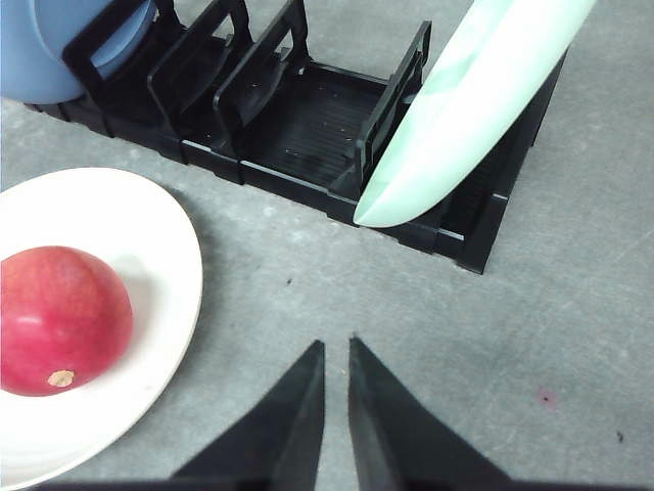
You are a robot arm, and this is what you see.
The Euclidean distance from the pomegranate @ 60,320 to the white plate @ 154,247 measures 9.8 centimetres.
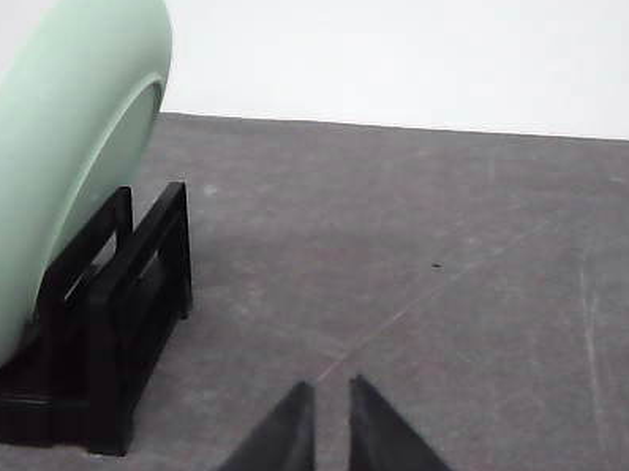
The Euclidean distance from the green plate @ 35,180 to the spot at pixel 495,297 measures 28.6 centimetres.
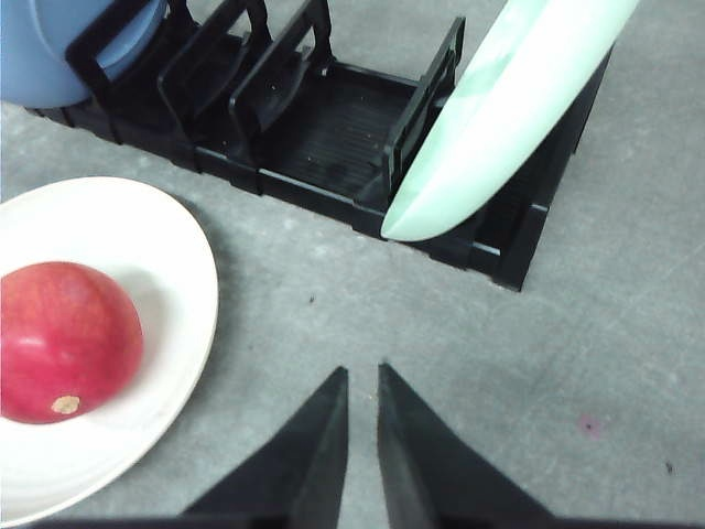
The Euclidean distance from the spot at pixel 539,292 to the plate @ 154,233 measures 23.6 centimetres.
